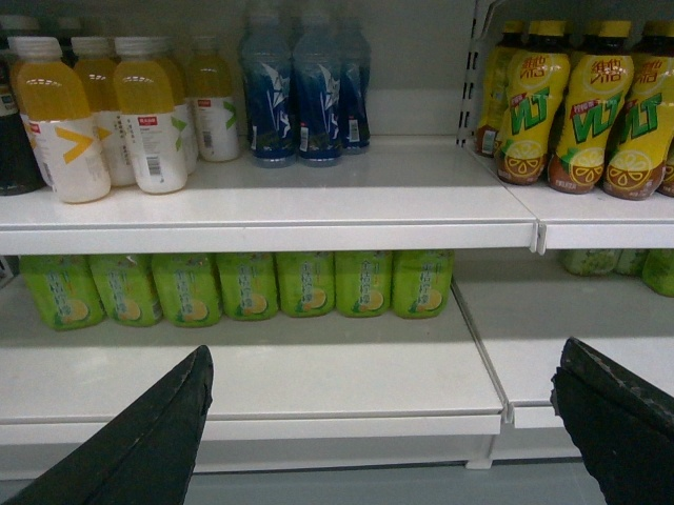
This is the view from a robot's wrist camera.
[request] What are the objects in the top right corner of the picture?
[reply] Yellow bottles labelled VLT
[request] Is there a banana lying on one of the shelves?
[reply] No, there is no banana on the shelves.
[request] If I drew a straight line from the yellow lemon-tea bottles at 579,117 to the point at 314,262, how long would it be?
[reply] 428 mm
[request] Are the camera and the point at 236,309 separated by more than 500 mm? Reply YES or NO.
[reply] YES
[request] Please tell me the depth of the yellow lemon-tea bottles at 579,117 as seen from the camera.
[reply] 530 mm
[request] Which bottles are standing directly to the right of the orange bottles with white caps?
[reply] The blue bottles are standing to the right of the orange ones.
